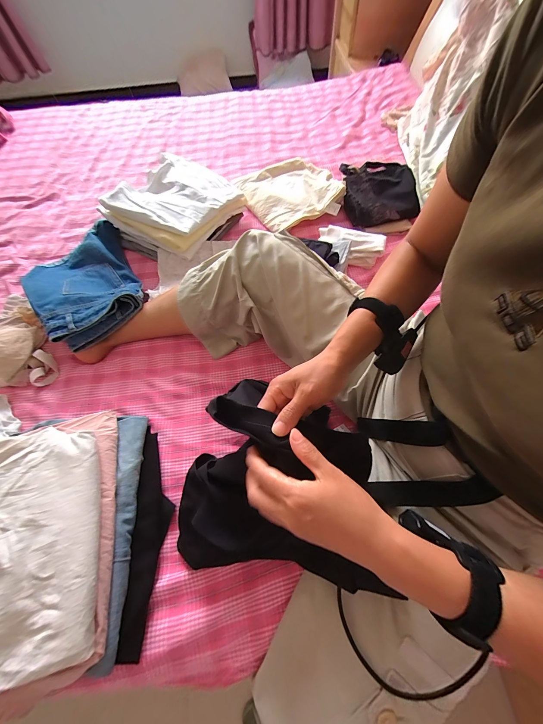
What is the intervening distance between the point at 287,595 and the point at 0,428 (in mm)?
597

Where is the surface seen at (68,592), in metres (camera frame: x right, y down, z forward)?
(-0.237, 0.269, 0.311)

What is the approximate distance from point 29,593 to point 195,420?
0.294 meters

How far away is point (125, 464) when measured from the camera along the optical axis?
0.436 meters

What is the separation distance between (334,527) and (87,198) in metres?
1.101

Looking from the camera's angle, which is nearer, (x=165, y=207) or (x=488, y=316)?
(x=488, y=316)

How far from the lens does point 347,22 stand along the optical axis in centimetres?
126.4

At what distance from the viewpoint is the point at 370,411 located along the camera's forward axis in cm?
43.6

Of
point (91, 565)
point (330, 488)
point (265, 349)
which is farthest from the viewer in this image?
point (265, 349)

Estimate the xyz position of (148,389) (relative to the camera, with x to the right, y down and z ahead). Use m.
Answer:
(-0.253, 0.056, 0.551)

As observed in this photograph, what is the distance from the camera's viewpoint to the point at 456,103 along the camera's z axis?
734 millimetres

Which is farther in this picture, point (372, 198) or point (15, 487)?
point (372, 198)

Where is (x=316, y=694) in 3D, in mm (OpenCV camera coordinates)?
(53, 395, 317)

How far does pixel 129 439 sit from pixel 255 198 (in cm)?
69.9

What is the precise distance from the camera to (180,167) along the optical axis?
0.713m

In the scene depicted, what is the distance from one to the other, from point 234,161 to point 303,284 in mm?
721

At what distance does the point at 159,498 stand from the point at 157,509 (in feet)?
0.055

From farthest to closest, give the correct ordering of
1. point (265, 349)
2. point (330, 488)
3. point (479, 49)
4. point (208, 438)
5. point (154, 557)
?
point (479, 49) > point (265, 349) > point (208, 438) > point (154, 557) > point (330, 488)

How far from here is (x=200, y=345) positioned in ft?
1.960

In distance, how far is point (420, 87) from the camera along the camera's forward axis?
0.989 m

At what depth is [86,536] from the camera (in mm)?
344

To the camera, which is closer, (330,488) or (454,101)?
(330,488)

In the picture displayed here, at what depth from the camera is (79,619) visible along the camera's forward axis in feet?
0.994
